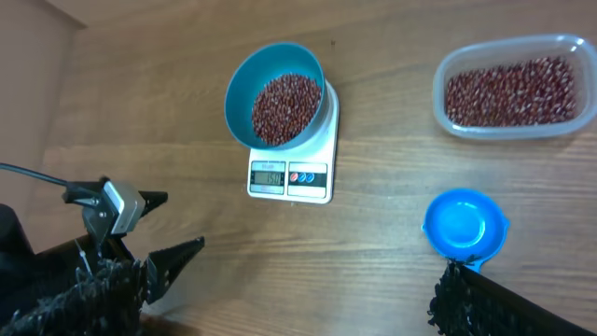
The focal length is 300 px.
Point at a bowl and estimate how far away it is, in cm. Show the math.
Pixel: (284, 57)
Opposite edges: (275, 43), (275, 149)
Apparent span = 149 - 43 = 106 px
Real span ≈ 16.2 cm
Depth = focal length · real span / apparent span = 300 · 16.2 / 106 = 45.8 cm
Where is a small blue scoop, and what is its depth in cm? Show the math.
Pixel: (465, 225)
Opposite edges: (450, 257), (481, 193)
Apparent span = √((481 - 450)² + (257 - 193)²) = 71 px
Real span ≈ 9.1 cm
Depth = focal length · real span / apparent span = 300 · 9.1 / 71 = 38.5 cm
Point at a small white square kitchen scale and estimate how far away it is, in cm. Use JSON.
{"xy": [291, 173], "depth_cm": 49.8}
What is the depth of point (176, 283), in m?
0.571
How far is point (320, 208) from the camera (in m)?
0.485
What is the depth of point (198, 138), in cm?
62.4
